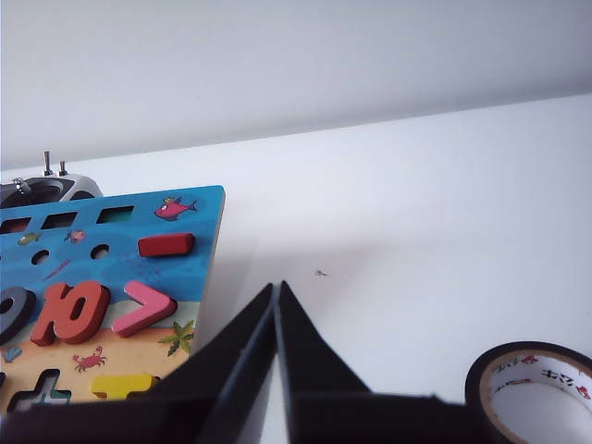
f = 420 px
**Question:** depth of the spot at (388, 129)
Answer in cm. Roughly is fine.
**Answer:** 52 cm

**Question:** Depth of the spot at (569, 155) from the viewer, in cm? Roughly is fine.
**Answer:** 39 cm

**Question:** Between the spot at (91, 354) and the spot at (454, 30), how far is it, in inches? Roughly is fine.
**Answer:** 20 in

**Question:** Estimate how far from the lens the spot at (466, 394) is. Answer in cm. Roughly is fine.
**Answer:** 19 cm

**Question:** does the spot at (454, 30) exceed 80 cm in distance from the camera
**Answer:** No

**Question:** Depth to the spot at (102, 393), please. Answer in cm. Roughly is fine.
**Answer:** 22 cm

